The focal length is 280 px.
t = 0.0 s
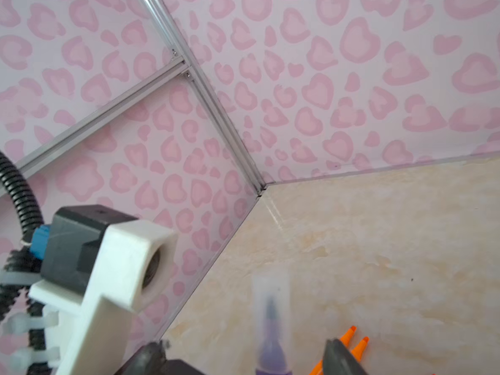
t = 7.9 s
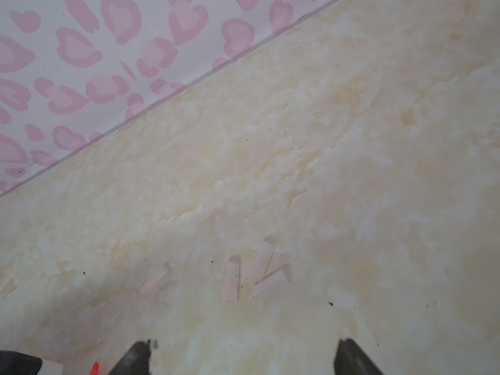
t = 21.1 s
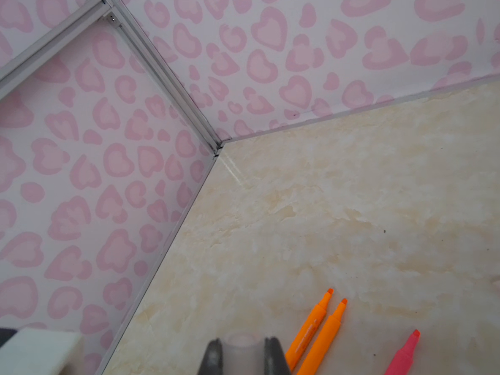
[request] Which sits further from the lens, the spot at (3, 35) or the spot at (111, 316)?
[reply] the spot at (111, 316)
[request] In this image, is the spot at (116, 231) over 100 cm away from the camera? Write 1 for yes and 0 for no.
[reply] 0
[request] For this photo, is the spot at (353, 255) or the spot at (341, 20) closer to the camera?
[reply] the spot at (353, 255)
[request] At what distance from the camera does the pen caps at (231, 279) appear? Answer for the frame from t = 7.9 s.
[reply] around 29.0 cm
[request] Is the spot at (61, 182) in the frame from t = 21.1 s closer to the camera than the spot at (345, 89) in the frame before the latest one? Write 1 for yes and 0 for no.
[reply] 0
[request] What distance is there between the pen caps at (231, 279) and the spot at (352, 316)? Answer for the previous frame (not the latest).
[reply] around 11.7 cm
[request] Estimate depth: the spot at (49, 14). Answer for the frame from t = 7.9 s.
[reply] around 40.8 cm
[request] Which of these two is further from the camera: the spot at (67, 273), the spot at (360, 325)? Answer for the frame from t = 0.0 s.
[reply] the spot at (360, 325)
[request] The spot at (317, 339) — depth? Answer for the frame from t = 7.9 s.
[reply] around 23.8 cm
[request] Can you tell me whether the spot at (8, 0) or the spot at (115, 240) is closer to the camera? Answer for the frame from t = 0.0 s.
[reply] the spot at (115, 240)
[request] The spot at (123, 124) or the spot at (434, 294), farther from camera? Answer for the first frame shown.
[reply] the spot at (123, 124)
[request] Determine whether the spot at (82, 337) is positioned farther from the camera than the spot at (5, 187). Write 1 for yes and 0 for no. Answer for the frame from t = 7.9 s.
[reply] 0
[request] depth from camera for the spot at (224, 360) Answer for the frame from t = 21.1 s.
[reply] around 8.0 cm
